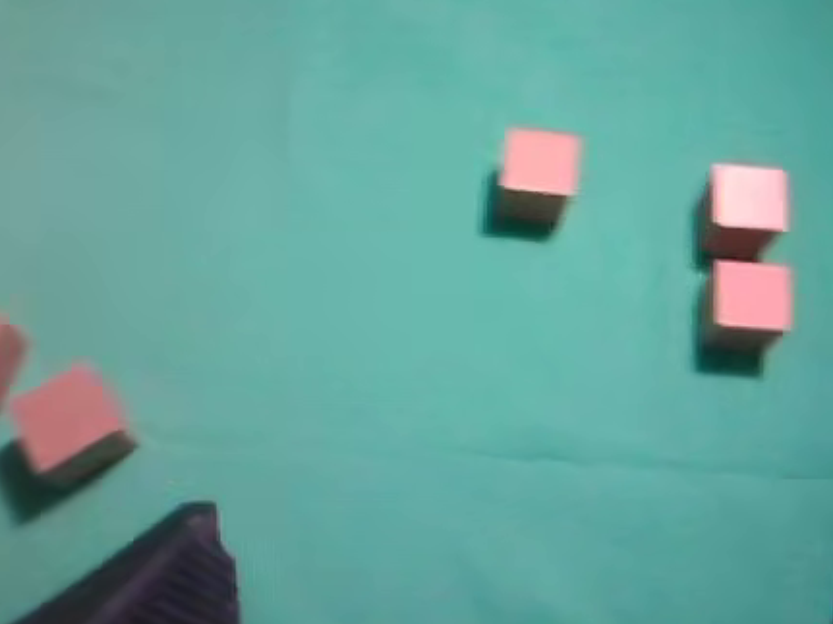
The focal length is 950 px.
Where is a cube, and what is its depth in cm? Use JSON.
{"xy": [74, 429], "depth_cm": 34.2}
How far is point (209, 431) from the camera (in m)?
0.373
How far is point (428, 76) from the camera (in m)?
0.446
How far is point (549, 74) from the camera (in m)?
0.452
